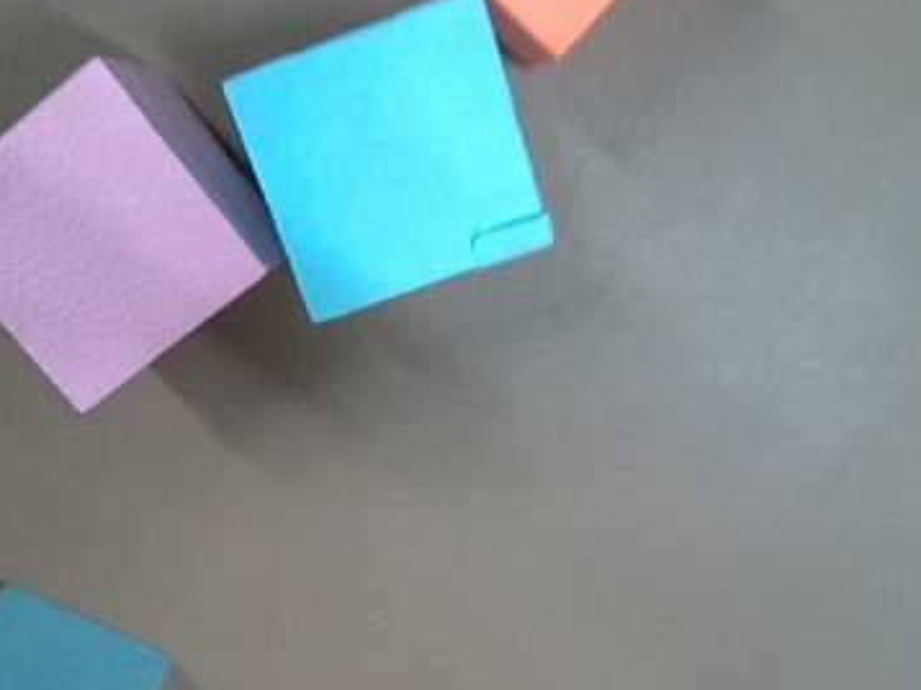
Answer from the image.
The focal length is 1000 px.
**If this image were projected onto a thin screen and watched from in front of the screen, would the light blue block at pixel [384, 140] appear to the right or left of the purple block at pixel [104, 225]?**
Right.

**Suppose a bug flipped the camera feed horizontally. Would the purple block at pixel [104, 225] then show up to the left or right of the light blue block at pixel [384, 140]?**
Right.

